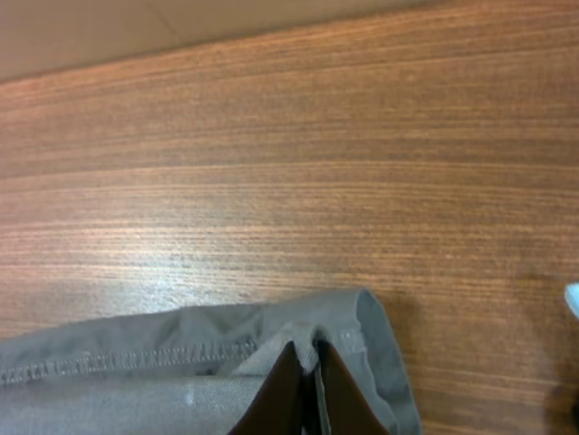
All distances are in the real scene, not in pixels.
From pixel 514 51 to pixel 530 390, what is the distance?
175mm

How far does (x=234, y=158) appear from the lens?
0.837 feet

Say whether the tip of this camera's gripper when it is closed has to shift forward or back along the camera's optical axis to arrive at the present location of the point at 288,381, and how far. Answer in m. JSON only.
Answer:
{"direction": "back", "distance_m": 0.024}

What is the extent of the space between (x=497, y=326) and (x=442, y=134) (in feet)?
0.34

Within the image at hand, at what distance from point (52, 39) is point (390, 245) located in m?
0.30

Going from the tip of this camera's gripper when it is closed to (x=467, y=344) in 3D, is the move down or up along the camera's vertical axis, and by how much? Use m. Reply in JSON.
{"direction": "down", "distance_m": 0.026}

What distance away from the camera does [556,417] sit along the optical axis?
6.37 inches

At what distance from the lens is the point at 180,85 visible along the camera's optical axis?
0.29m

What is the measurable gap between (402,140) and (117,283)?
20.1 centimetres

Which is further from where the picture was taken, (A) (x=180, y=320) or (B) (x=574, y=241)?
(A) (x=180, y=320)

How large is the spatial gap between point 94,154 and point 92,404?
17.3 centimetres

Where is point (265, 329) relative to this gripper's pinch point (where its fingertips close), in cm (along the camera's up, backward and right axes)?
(-2.6, -11.9, -1.7)

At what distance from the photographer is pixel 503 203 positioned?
0.628 ft

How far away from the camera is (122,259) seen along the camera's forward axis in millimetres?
265

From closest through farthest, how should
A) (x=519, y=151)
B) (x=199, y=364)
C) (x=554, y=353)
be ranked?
(x=554, y=353) → (x=519, y=151) → (x=199, y=364)

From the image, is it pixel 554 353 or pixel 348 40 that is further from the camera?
pixel 348 40

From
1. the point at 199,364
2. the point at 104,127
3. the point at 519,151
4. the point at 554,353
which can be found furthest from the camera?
the point at 104,127

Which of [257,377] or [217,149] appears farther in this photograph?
[217,149]

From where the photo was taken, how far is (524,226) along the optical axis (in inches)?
7.30

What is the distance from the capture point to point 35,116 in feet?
1.10

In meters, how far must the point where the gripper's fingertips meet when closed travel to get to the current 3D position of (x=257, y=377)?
0.12

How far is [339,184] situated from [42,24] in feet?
0.81

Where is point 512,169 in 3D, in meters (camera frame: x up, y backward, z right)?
(0.024, -0.194, 0.114)

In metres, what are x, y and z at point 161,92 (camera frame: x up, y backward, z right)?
(0.092, -0.293, -0.095)

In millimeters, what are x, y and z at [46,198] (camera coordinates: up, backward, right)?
(14, -305, -185)

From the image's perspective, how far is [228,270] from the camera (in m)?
0.23

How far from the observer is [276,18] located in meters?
0.26
